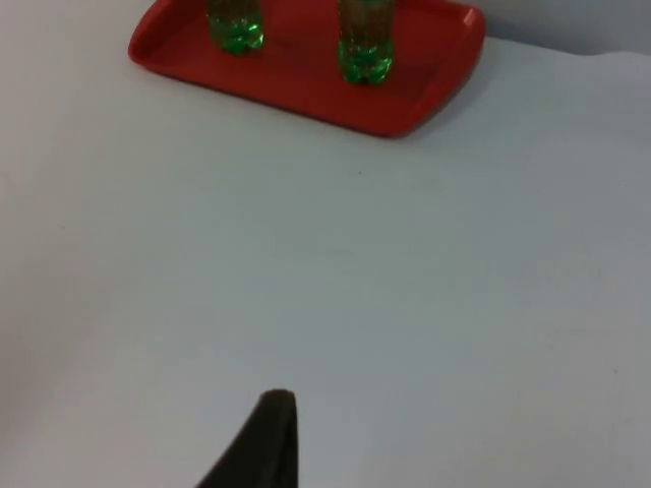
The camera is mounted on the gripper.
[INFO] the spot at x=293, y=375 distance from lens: 17.5 inches
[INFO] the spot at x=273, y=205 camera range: 22.0 inches
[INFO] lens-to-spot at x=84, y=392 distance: 17.4 inches
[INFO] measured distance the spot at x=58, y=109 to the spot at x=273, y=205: 11.1 inches
